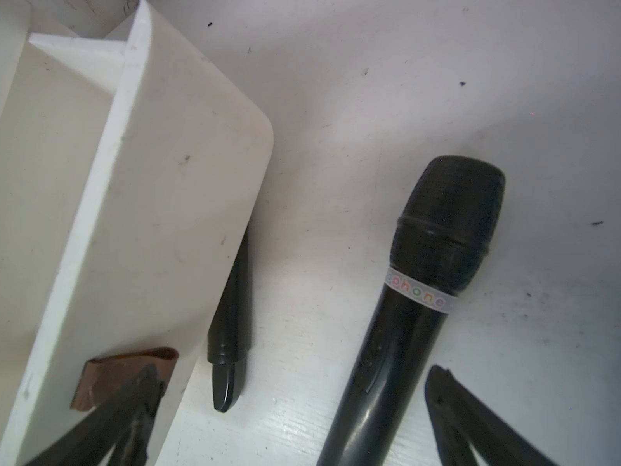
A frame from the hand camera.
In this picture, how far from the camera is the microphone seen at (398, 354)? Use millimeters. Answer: 137mm
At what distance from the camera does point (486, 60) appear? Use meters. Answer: 0.175m
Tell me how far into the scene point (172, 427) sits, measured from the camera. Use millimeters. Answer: 245mm
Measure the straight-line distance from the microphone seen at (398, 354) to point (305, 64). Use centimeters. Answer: 22.8cm
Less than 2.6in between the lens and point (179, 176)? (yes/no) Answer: no
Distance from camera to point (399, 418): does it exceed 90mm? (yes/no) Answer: yes
